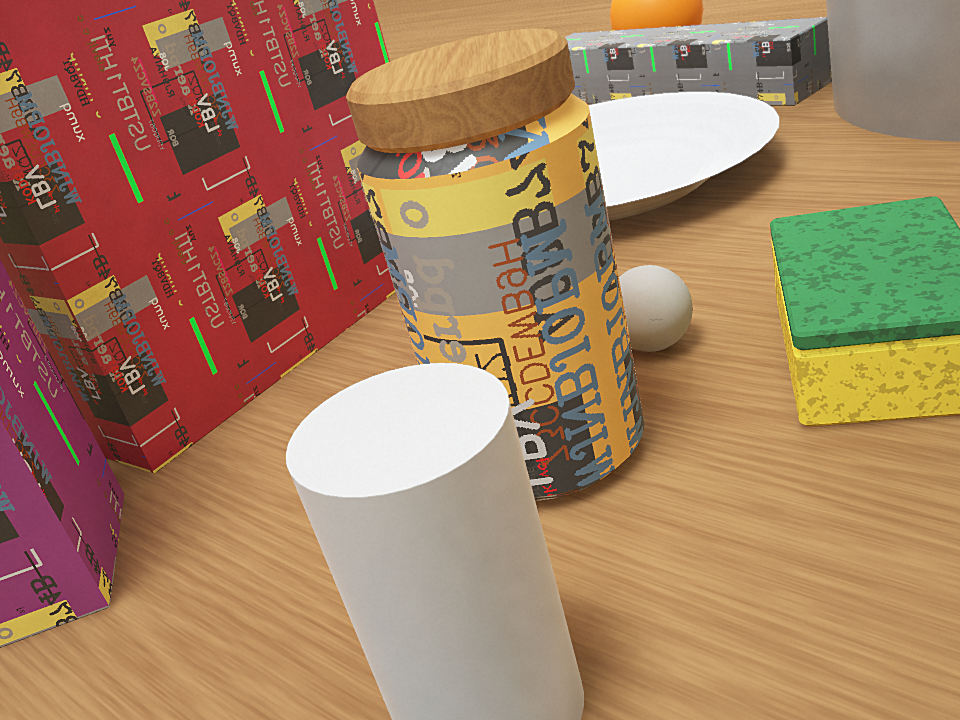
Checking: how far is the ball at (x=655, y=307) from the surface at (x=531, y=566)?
The distance of the ball at (x=655, y=307) from the surface at (x=531, y=566) is about 156mm.
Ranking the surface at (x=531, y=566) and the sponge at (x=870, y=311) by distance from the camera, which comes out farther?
Checking the surface at (x=531, y=566) against the sponge at (x=870, y=311), the farther from the camera turns out to be the sponge at (x=870, y=311).
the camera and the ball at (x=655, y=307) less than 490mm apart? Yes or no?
Yes.
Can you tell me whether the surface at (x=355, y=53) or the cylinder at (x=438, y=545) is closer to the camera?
For the surface at (x=355, y=53) versus the cylinder at (x=438, y=545), closer to the camera is the cylinder at (x=438, y=545).
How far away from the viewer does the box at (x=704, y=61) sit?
Seen from the camera, the box at (x=704, y=61) lies at a depth of 566mm.
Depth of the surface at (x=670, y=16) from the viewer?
Measured from the camera, the surface at (x=670, y=16) is 683mm away.
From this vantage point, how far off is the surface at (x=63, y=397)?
Looking through the camera, the surface at (x=63, y=397) is about 298mm away.
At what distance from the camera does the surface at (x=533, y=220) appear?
The surface at (x=533, y=220) lies at roughly 223mm from the camera.
